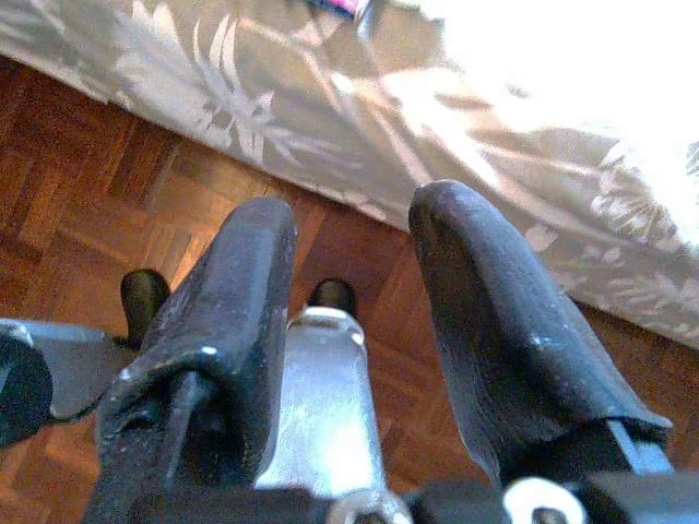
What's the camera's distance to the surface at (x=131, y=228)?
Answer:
approx. 67.8cm
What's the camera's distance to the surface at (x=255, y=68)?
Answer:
approx. 27.7cm
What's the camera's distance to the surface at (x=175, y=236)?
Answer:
approx. 67.7cm
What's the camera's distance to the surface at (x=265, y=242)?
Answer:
approx. 7.1cm
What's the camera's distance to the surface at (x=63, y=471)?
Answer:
approx. 69.9cm
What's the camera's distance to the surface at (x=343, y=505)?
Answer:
approx. 5.1cm
